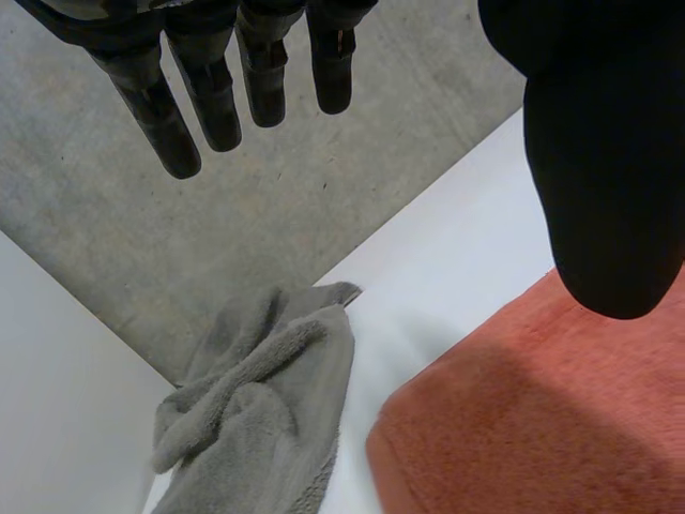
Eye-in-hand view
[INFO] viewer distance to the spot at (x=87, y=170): 54.4 centimetres.
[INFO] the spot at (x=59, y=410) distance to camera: 40.9 centimetres.
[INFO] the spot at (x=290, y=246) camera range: 61.1 centimetres.
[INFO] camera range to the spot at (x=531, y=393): 19.5 centimetres.
